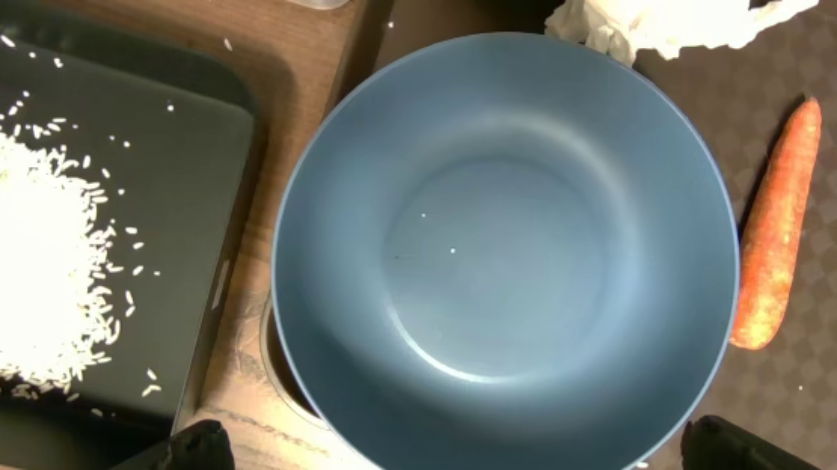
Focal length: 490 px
Question: Relative to the black tray seen at <184, 167>, tell me if the orange carrot is right or left in the image.
1: left 2: right
Answer: 2: right

Question: Left or right: which lateral move takes the gripper toward the white tissue?
1: left 2: right
Answer: 2: right

Question: For the black tray seen at <184, 167>, the stationary target, which direction must the large dark-blue bowl seen at <505, 253> be moved horizontally in the image?
1: right 2: left
Answer: 2: left

Question: Say whether the large dark-blue bowl seen at <505, 253> appears up or down from the white tissue in the image.
1: down 2: up
Answer: 1: down

Question: The direction from the white tissue to the black tray seen at <184, 167> in the image: down or up?
1: down 2: up
Answer: 1: down

Question: Regarding the picture, is the orange carrot down or up from the white tissue?
1: down 2: up
Answer: 1: down

